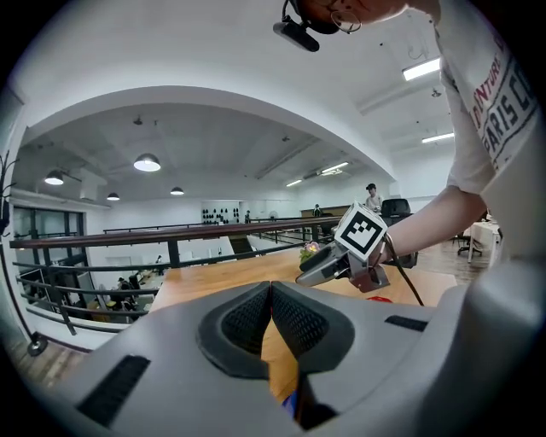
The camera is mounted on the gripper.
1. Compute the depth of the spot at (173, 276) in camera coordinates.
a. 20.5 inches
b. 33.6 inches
a.
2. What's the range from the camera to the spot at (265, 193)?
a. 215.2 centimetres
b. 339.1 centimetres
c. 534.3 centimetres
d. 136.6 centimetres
c.
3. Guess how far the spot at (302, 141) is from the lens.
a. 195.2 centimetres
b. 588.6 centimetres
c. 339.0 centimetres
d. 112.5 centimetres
c.
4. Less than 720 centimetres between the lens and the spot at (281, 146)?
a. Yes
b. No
a.
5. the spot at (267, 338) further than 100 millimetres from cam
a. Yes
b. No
a.
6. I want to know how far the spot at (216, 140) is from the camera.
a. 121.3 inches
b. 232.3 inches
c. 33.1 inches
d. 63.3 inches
a.
